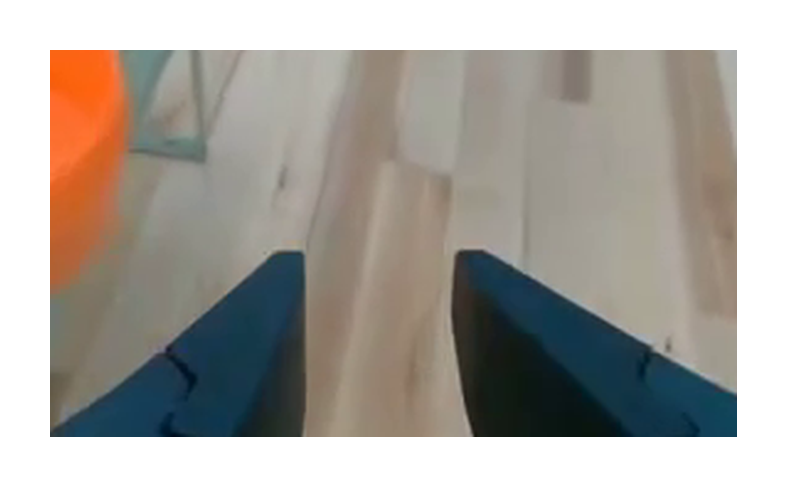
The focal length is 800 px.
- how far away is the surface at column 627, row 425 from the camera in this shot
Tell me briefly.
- Approximately 6.6 cm.
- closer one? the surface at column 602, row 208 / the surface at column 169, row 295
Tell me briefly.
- Closer: the surface at column 169, row 295
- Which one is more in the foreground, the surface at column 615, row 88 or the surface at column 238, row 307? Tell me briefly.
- That's the surface at column 238, row 307.
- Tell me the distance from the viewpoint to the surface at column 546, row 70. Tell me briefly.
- About 56.5 cm.
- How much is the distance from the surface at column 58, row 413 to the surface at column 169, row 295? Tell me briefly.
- roughly 8.2 cm
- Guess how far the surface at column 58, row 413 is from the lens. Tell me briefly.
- The depth is 38.7 cm.
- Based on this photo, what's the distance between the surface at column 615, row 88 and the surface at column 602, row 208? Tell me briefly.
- Just about 11.1 cm.
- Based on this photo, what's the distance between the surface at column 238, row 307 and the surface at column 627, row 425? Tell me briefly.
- It's about 4.1 cm.
